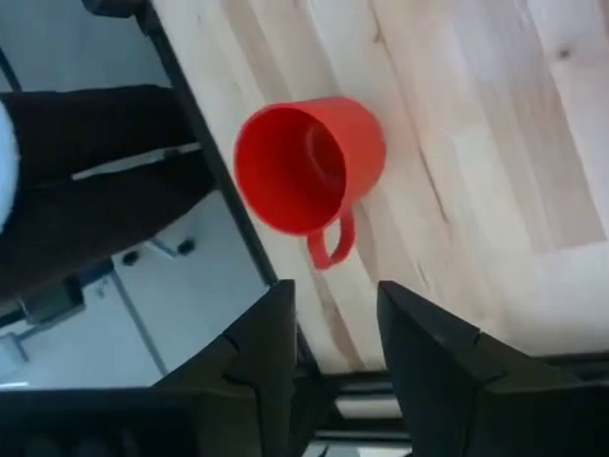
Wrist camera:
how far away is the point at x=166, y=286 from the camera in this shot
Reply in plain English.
The depth of the point at x=166, y=286 is 184.6 centimeters.
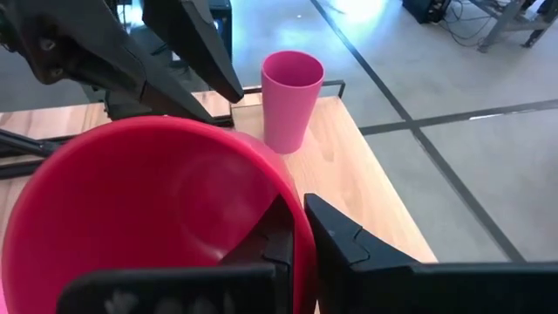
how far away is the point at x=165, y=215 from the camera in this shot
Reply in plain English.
The depth of the point at x=165, y=215 is 13.4 centimeters.
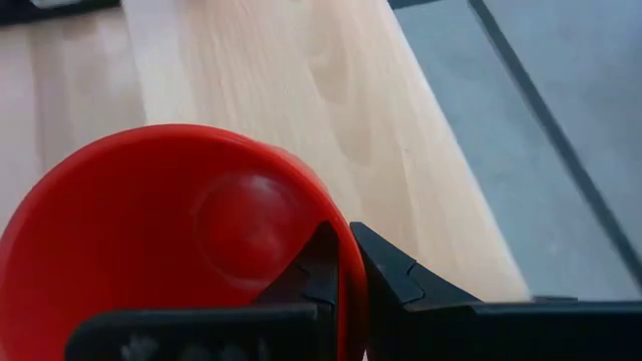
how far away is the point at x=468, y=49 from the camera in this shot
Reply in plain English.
The depth of the point at x=468, y=49 is 145.3 centimeters.
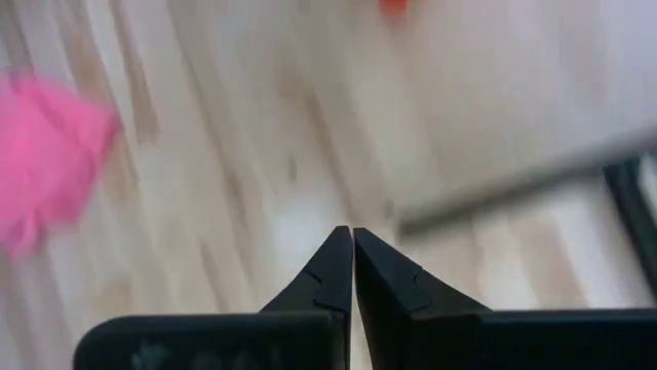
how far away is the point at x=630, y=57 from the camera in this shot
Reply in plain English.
The depth of the point at x=630, y=57 is 31.6 centimeters.
